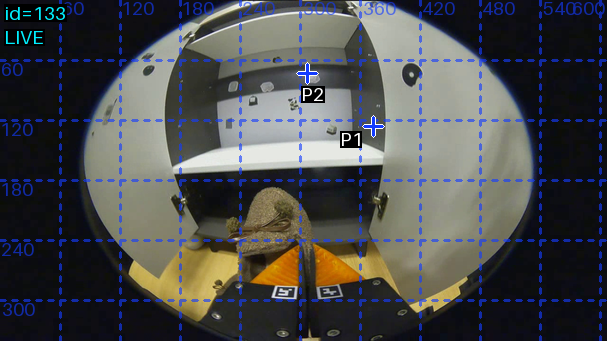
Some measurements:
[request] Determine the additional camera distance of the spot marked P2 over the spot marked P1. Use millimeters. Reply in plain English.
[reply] Close to 99 mm.
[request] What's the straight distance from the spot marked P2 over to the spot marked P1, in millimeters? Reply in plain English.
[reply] It's about 334 mm.
